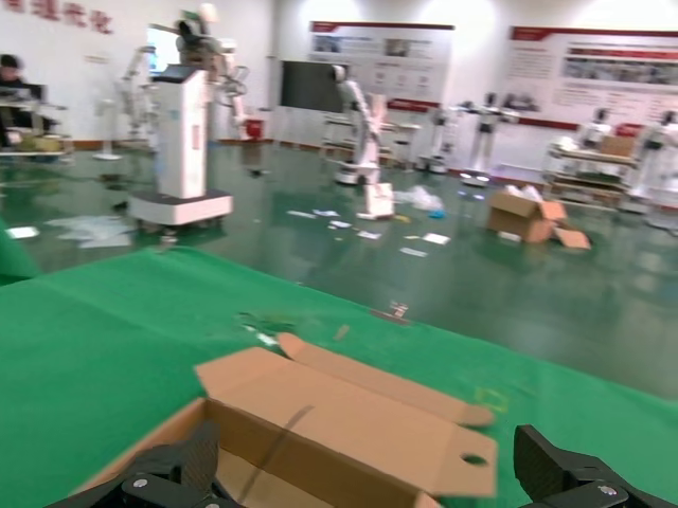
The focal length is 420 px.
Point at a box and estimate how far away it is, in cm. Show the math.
Position in the image: (519, 216)
Edges: (490, 211), (553, 224)
Size in pixels = √((553 - 490)² + (224 - 211)²) = 64 px
True size ≈ 57.1 cm
Depth = focal length · true size / size in pixels = 420 · 57.1 / 64 = 374.7 cm
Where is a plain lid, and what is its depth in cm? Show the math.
Position in the image: (417, 449)
Edges: (208, 363), (495, 480)
Size in pixels = √((495 - 208)² + (480 - 363)²) = 310 px
True size ≈ 32.1 cm
Depth = focal length · true size / size in pixels = 420 · 32.1 / 310 = 43.5 cm
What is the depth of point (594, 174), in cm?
511.9
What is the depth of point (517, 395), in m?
0.559
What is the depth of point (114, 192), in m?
3.756
